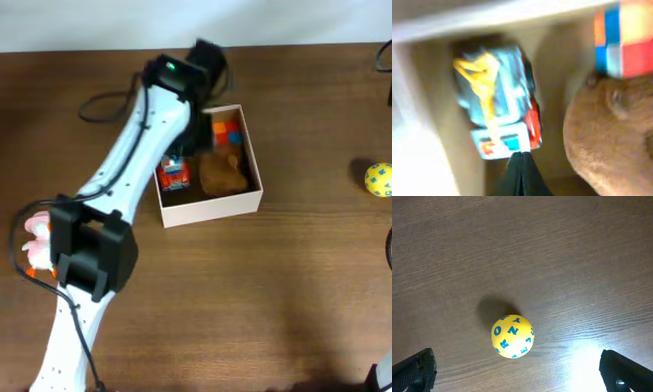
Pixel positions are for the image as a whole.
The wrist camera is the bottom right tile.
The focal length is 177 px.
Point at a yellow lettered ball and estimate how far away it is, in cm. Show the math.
Location: (512, 336)
Opposite edges: (512, 314), (512, 358)
Span in pixels = 358 − 314 = 44 px
Physical span ≈ 6.2 cm
Depth = focal length × physical span ÷ span in pixels = 177 × 6.2 ÷ 44 = 24.9 cm
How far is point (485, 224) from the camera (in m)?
0.285
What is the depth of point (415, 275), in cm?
28.6
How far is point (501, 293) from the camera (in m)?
0.300
